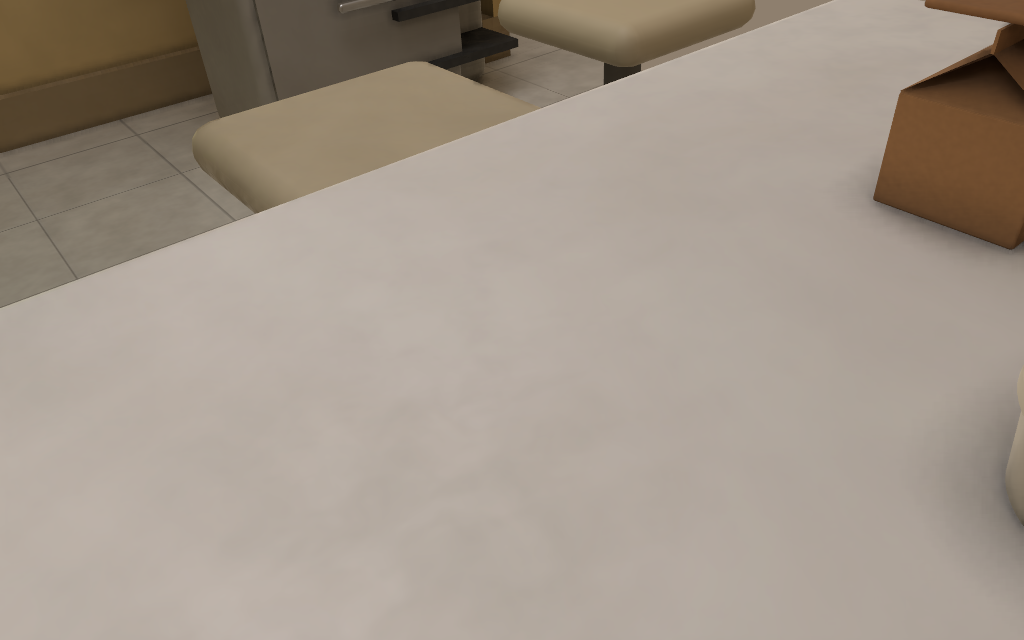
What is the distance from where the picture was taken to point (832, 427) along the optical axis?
386mm

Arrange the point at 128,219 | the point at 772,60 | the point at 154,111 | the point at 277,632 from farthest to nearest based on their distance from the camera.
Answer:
the point at 154,111 > the point at 128,219 > the point at 772,60 > the point at 277,632

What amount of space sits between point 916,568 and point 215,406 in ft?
1.138

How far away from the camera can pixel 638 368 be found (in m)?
0.429

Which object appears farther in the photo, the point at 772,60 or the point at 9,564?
the point at 772,60

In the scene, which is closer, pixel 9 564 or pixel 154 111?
pixel 9 564

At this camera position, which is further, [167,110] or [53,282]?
[167,110]

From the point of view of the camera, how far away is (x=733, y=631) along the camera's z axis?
30.2 cm

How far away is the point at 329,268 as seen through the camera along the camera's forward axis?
0.528 m

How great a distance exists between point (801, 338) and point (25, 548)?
0.406m

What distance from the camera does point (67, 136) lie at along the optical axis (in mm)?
2920

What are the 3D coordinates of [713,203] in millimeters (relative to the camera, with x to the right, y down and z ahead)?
(148, -86, 573)

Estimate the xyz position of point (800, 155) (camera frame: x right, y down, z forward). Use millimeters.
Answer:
(233, -133, 629)

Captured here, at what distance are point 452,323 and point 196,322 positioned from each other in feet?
0.530

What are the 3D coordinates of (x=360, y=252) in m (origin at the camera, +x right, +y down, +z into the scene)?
(-0.106, -0.047, 0.543)

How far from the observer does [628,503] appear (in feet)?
1.162

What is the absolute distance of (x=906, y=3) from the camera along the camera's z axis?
944 mm

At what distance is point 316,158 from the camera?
121.1 cm

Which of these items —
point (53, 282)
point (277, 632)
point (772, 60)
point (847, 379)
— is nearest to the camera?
point (277, 632)

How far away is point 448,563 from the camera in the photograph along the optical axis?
13.12 inches

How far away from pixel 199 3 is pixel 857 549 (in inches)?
108.20

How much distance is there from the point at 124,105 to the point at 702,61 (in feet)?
9.313

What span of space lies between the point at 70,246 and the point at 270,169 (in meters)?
1.390
